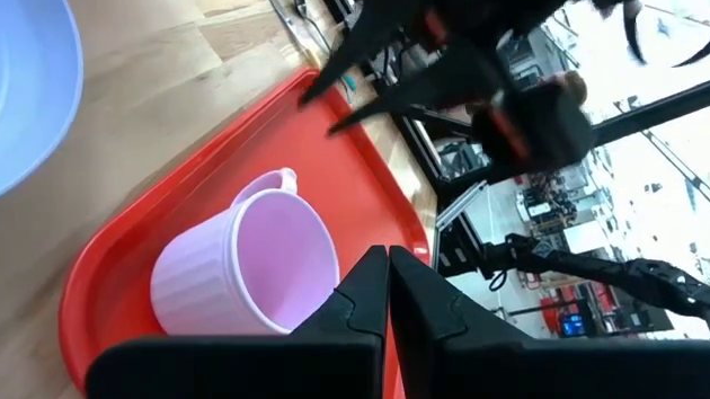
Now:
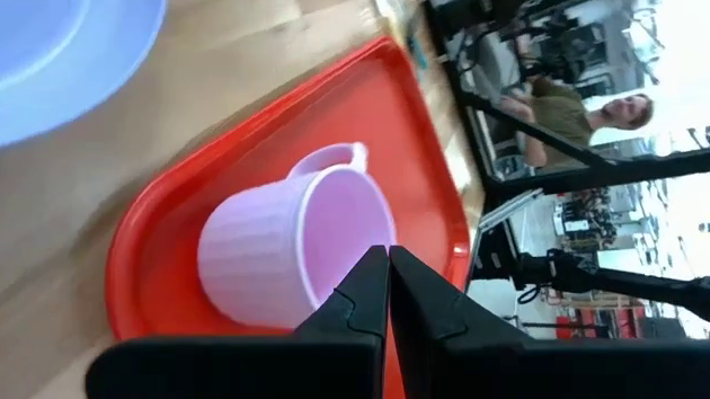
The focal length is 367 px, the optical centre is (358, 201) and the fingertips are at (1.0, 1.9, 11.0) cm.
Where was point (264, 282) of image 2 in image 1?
[213, 306]
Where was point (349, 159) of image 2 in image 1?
[280, 183]
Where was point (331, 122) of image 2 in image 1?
[269, 152]
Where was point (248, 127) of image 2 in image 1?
[186, 169]
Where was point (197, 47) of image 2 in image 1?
[124, 106]
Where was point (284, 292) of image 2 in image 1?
[231, 311]
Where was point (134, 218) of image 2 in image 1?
[82, 271]
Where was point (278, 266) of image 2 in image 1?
[222, 288]
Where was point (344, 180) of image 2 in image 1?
[274, 203]
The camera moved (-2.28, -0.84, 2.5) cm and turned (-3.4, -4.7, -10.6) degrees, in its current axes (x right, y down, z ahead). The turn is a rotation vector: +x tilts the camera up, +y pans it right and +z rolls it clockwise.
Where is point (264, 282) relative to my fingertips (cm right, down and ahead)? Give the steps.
Match in image 1: (213, 306)
Lens distortion: small
Without the rotation = (213, 306) rotated by (3.4, 4.7, 10.6) degrees = (234, 256)
Parallax in x = 234 - 264 = -30 px
Pixels from centre = 234 - 358 = -124 px
Depth = (focal length * move right - pixels from centre * move ahead) / parallax = (367 * (-2.28) - (-124) * 2.5) / (-30) = (-836.76 - (-310)) / (-30) = -526.76 / (-30) = 17.6 cm
Right of the camera = (x - centre x) * depth / focal length = (264 - 358) * 17.6 / 367 = -4.5 cm
Down from the camera = (y - centre y) * depth / focal length = (282 - 201) * 17.6 / 367 = 3.9 cm
From the fingertips = (right, down, depth) - fingertips = (-4.5, 3.9, 17.6) - (1.0, 1.9, 11.0) = (-5.5, 2.0, 6.6) cm
Would closing now pinch that exact spot? no
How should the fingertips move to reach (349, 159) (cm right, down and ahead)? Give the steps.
Match in image 1: (280, 183)
Lens distortion: small
Without the rotation = (280, 183) rotated by (3.4, 4.7, 10.6) degrees = (317, 150)
Parallax in x = 317 - 349 = -32 px
Pixels from centre = 317 - 358 = -41 px
Depth = (focal length * move right - pixels from centre * move ahead) / parallax = (367 * (-2.28) - (-41) * 2.5) / (-32) = (-836.76 - (-102.5)) / (-32) = -734.26 / (-32) = 22.9 cm
Right of the camera = (x - centre x) * depth / focal length = (349 - 358) * 22.9 / 367 = -0.6 cm
Down from the camera = (y - centre y) * depth / focal length = (159 - 201) * 22.9 / 367 = -2.6 cm
From the fingertips = (right, down, depth) - fingertips = (-0.6, -2.6, 22.9) - (1.0, 1.9, 11.0) = (-1.6, -4.5, 11.9) cm
Would closing now pinch that exact spot? no
